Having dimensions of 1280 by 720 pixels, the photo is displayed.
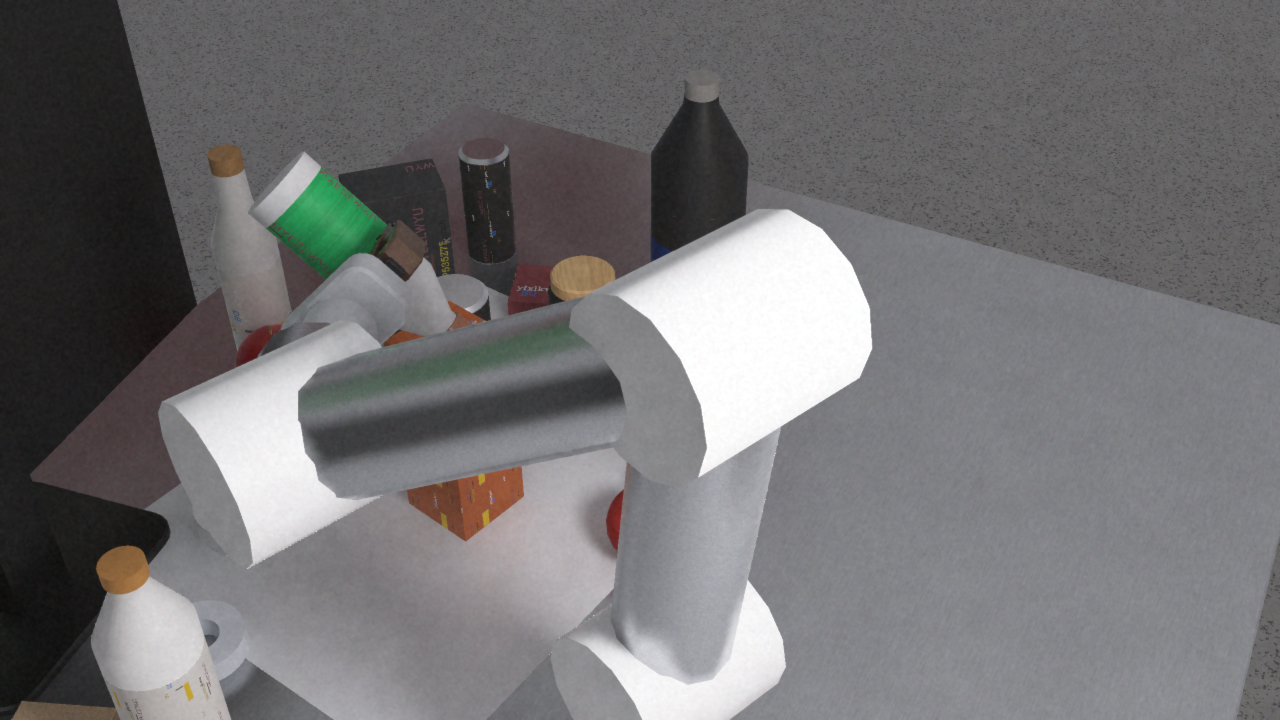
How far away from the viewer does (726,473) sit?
0.669m

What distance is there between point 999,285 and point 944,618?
48.1cm

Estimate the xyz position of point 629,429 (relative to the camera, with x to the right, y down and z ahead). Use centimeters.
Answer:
(-0.5, 3.3, 65.0)

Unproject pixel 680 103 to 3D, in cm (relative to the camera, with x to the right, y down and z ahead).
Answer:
(10.1, -64.1, 338.0)

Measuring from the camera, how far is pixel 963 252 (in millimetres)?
1506

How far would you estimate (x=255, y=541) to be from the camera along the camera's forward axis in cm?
70.1

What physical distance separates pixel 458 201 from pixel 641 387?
101.0 cm

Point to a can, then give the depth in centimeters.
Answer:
[487,200], 143.3 centimeters

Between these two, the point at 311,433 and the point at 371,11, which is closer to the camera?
the point at 311,433

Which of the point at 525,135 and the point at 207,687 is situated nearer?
the point at 207,687

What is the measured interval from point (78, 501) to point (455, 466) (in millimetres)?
646

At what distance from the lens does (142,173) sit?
1.162m

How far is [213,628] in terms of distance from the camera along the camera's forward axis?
1.083 metres

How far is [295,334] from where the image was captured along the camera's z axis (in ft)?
2.569

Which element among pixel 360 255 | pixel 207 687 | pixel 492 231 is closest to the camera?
pixel 360 255

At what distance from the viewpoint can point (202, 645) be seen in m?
0.918

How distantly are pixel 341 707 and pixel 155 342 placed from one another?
0.402m

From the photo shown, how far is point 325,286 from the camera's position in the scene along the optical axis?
2.823 ft
